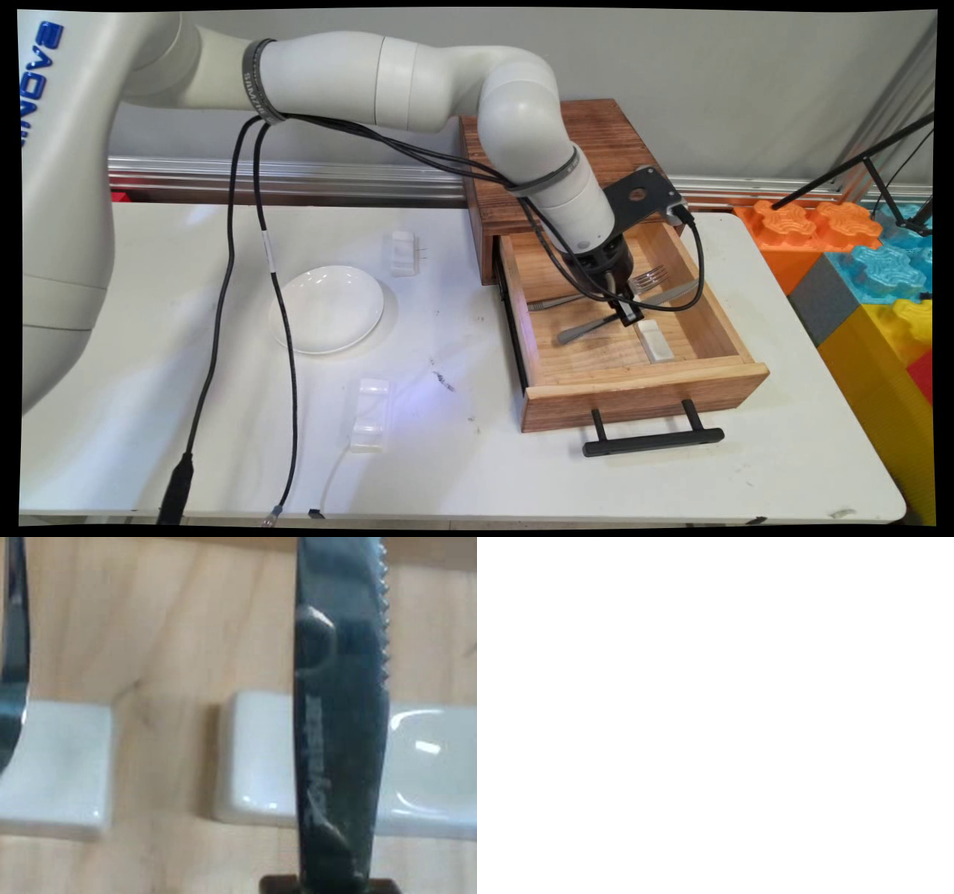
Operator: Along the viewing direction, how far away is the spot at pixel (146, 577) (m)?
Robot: 0.289
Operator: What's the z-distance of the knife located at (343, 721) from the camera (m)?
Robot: 0.171
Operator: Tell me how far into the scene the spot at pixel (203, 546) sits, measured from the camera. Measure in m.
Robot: 0.294
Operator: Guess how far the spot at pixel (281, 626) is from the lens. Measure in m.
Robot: 0.290
